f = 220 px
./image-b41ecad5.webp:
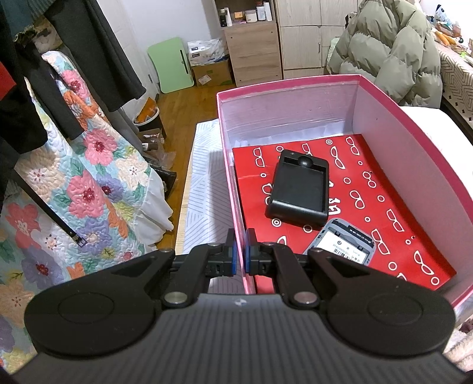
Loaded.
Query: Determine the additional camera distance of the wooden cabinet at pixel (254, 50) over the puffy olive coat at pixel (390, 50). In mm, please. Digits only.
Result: 1016
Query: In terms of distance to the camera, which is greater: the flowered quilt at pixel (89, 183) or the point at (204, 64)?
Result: point at (204, 64)
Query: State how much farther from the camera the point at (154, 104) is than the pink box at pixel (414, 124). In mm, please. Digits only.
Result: 1258
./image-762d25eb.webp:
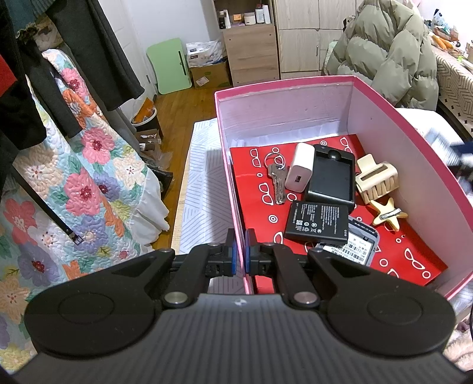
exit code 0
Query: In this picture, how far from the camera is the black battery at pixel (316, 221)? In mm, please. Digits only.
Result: 207
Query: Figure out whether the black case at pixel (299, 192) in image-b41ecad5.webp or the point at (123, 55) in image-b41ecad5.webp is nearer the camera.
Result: black case at pixel (299, 192) in image-b41ecad5.webp
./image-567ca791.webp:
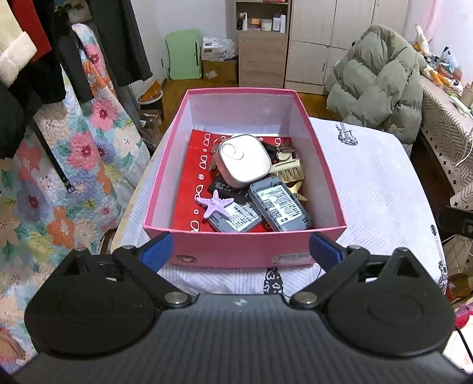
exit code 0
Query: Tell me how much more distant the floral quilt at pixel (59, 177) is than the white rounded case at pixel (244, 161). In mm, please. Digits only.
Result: 313
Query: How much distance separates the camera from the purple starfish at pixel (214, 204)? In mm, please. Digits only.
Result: 296
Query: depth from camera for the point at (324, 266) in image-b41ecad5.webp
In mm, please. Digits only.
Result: 74
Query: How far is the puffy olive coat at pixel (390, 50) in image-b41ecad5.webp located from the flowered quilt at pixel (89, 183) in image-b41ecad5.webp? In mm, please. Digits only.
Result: 1279
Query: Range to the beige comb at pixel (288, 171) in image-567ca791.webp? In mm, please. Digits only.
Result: 336
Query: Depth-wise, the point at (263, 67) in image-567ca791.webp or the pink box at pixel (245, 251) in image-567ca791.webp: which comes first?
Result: pink box at pixel (245, 251) in image-567ca791.webp
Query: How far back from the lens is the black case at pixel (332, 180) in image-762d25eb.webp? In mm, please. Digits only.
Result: 240
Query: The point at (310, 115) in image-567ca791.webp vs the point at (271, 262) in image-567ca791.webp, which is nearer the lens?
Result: point at (271, 262) in image-567ca791.webp
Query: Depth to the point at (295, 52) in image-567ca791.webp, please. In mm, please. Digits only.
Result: 1712
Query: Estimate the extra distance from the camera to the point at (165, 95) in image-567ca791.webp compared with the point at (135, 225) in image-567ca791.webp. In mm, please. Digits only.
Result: 1736
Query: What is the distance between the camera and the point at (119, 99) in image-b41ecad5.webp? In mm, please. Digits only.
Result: 757
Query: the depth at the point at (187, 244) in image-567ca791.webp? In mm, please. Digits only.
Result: 207
